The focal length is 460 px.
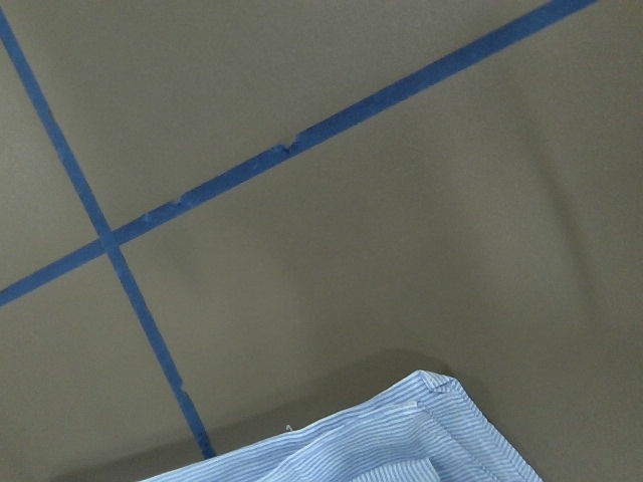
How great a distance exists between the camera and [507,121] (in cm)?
22.7

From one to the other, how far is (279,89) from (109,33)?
10.8 cm

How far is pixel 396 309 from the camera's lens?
0.25 m

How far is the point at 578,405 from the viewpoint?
23.9 cm

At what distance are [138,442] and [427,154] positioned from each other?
0.840 feet

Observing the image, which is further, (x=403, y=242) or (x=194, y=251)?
(x=194, y=251)

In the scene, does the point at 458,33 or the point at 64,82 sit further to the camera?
the point at 64,82

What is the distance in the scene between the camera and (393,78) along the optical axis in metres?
0.23

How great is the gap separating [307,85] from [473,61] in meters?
0.08

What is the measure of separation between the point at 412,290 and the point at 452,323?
27 mm

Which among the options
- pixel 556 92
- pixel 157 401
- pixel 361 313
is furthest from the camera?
pixel 157 401

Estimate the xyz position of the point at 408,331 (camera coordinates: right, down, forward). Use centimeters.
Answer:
(4.7, 5.0, 25.3)

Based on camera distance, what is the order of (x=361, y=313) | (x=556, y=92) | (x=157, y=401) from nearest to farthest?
(x=556, y=92) < (x=361, y=313) < (x=157, y=401)

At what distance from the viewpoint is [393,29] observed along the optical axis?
0.23 meters

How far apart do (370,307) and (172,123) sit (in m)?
0.15

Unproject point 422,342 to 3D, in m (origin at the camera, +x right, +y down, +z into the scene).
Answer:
(0.054, 0.056, 0.252)

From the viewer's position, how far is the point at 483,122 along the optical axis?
0.751 feet

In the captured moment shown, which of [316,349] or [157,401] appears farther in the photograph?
[157,401]

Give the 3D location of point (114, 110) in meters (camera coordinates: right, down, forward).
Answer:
(-0.122, -0.075, 0.272)

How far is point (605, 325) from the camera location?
231 mm

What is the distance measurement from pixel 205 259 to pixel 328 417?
0.11 metres

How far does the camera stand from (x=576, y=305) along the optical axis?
23.2 centimetres

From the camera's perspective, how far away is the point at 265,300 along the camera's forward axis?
26.9 cm
